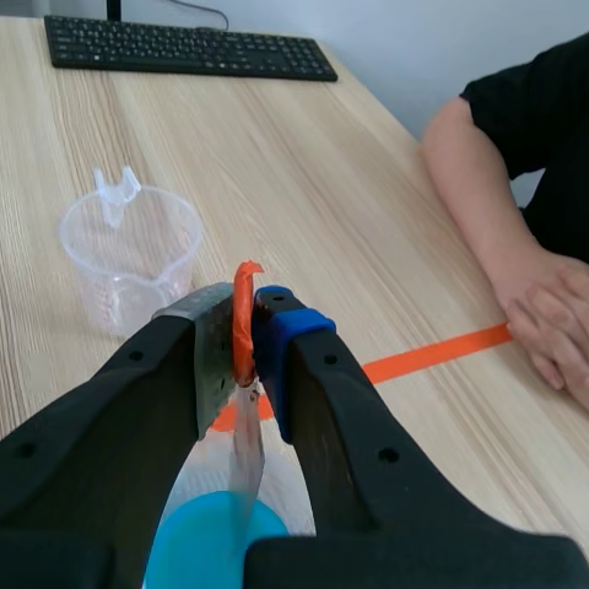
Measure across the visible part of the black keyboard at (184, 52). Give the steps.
Physical span ≈ 41.1 cm
Edges: (47, 41), (329, 64)
Span in pixels = √((329 - 47)² + (64 - 41)²) = 283 px
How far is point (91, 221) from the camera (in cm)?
34.7
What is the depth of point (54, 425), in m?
0.07
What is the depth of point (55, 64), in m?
0.60
